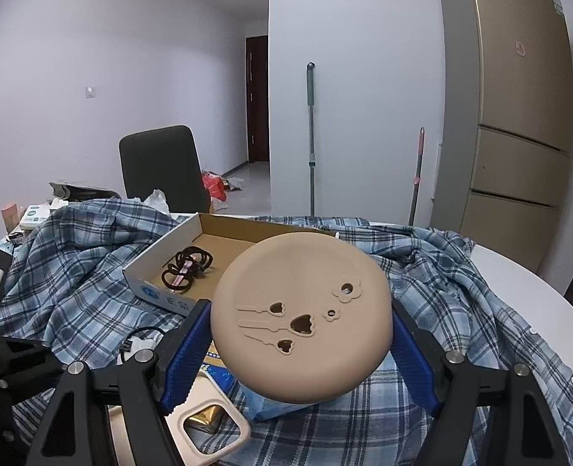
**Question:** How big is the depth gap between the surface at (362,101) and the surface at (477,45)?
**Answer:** Approx. 0.628m

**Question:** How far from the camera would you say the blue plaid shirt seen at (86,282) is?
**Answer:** Approx. 0.310m

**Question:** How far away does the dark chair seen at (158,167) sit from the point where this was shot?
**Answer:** Approx. 1.023m

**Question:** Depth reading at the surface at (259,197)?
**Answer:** Approx. 2.854m

